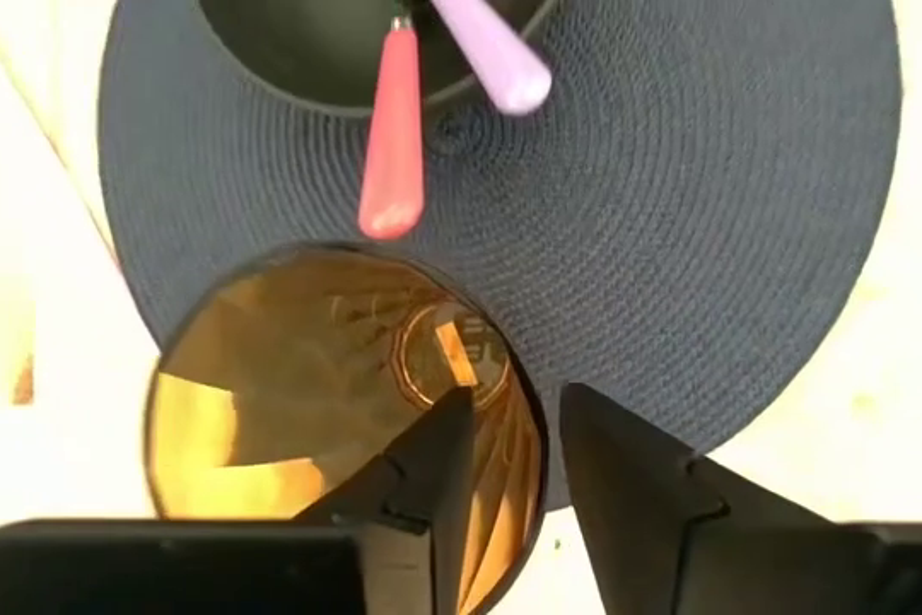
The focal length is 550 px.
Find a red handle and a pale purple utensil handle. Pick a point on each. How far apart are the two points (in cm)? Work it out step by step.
Red handle: at (393, 190), depth ≈ 15.3 cm
Pale purple utensil handle: at (511, 69), depth ≈ 16.3 cm
Offset across the image ≈ 5.1 cm
Depth offset = 16.3 - 15.3 = 1.0 cm
Straight-line distance = √(offset across the image² + depth offset²) = √(5.1² + 1.0²) = 5.2 cm
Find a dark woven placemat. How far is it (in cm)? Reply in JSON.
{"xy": [651, 219], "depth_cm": 25.0}
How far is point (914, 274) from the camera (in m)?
0.238
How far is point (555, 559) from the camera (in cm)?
26.6
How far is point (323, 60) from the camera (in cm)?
23.4
